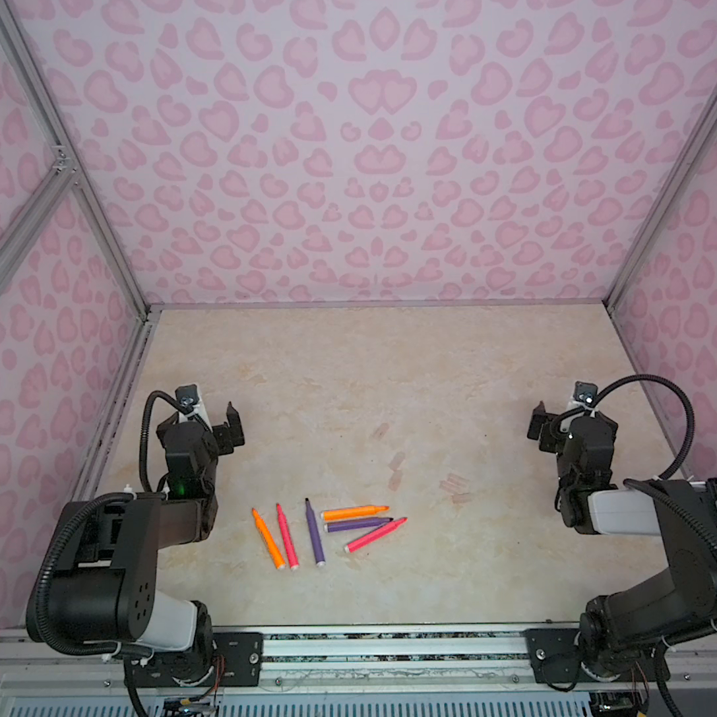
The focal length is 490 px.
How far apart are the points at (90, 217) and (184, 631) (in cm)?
82.2
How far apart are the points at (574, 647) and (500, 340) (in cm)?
63.2
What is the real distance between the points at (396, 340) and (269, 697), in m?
0.725
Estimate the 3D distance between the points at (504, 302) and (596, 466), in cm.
61.1
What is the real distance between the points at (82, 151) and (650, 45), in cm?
103.6
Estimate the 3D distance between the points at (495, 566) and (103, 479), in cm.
75.1
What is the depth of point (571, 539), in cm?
86.7
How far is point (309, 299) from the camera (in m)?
1.261
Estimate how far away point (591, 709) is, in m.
0.709
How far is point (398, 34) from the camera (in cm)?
82.3
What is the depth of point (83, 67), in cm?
84.5
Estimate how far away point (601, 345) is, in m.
1.154
